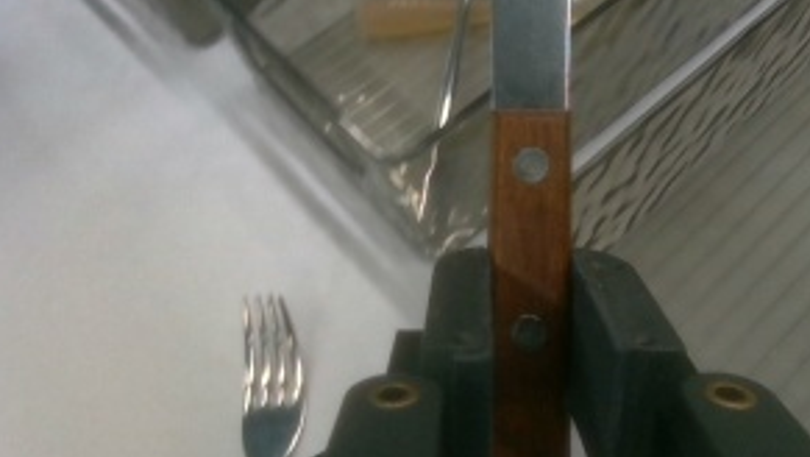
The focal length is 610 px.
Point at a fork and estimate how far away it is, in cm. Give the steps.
Position in the image: (274, 385)
Edge pixels: (246, 392), (304, 392)
Size in pixels = 304 − 246 = 58 px
Real size ≈ 2.4 cm
Depth = focal length × real size / size in pixels = 610 × 2.4 / 58 = 25.2 cm
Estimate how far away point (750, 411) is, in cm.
6.4
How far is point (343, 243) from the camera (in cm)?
26.3
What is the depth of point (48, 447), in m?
0.24
